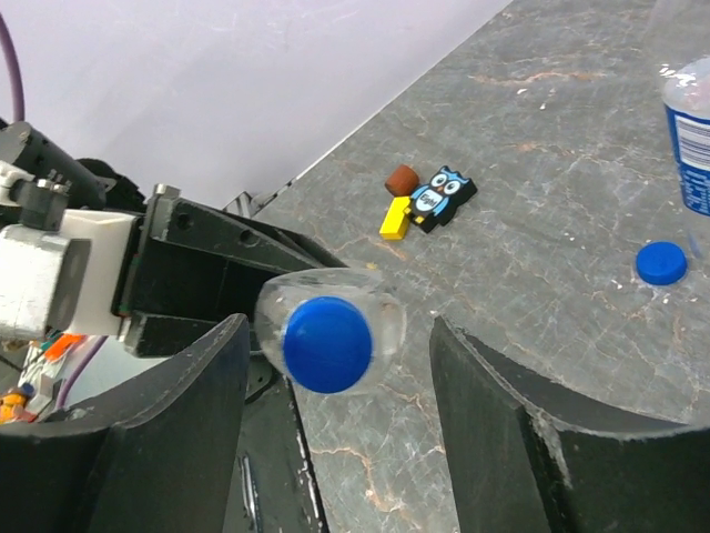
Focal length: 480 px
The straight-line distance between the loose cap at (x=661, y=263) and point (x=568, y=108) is 22.1 cm.
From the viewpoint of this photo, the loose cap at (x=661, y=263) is 33.3 cm away.
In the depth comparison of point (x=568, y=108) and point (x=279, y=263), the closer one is point (x=279, y=263).
